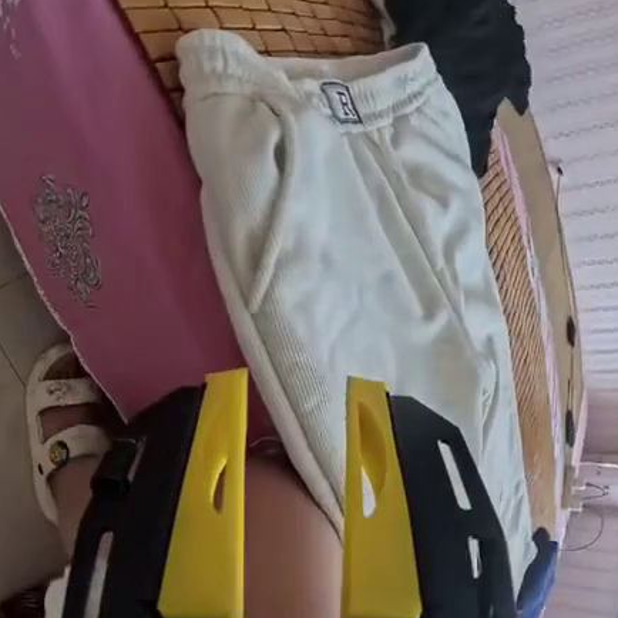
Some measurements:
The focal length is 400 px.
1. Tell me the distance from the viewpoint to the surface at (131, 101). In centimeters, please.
24.4 centimeters or so.
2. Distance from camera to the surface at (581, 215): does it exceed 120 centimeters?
Yes.
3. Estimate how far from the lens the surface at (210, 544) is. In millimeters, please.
Estimated at 65 millimeters.
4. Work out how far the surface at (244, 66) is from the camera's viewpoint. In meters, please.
Its depth is about 0.253 meters.
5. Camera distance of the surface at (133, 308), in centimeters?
Maybe 31.4 centimeters.
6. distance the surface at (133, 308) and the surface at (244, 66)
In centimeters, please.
Close to 20.4 centimeters.
